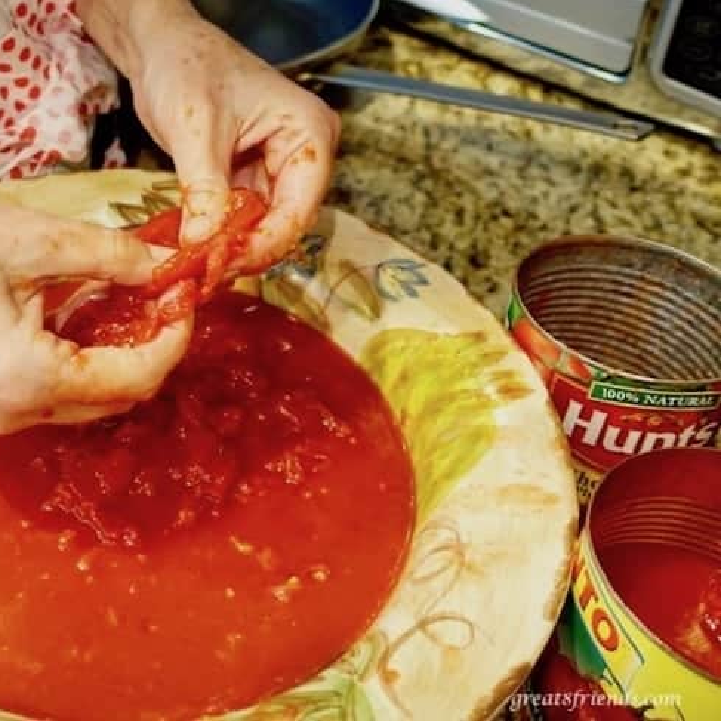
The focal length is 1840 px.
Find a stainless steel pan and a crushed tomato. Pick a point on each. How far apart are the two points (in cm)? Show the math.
Stainless steel pan: pixel (314, 11), depth ~ 106.1 cm
Crushed tomato: pixel (166, 280), depth ~ 74.7 cm
Offset in the image plane ~ 18.0 cm
Depth offset = 106.1 - 74.7 = 31.4 cm
Total distance = sqrt(offset in the image plane**2 + depth offset**2) = sqrt(18.0**2 + 31.4**2) = 36.2 cm
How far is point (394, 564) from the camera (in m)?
0.743
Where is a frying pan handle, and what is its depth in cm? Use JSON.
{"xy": [480, 99], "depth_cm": 96.5}
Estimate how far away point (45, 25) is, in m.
0.910
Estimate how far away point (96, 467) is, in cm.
77.4
